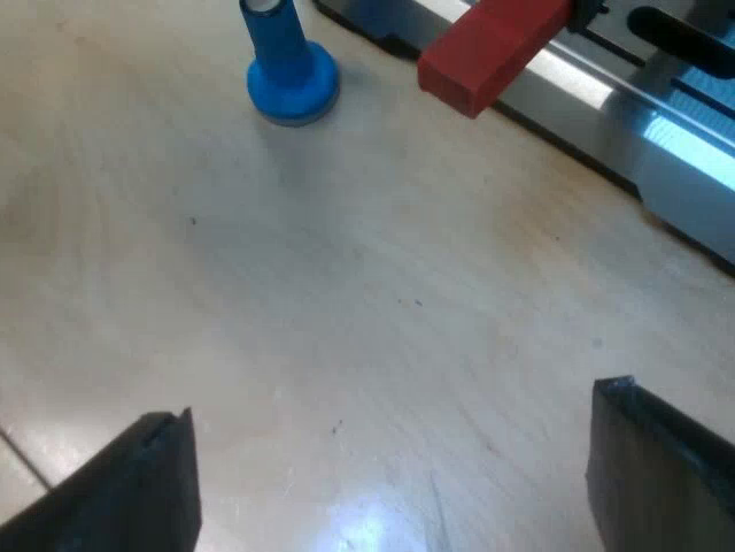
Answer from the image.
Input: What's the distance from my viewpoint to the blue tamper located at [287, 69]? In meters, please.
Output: 0.369 metres
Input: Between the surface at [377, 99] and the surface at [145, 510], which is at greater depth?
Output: the surface at [377, 99]
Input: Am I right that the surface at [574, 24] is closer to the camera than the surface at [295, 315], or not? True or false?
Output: true
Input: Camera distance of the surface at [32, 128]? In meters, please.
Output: 0.414 metres
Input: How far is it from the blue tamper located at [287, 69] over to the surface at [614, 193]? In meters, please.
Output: 0.180 metres
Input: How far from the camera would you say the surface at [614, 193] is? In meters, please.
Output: 0.357 metres
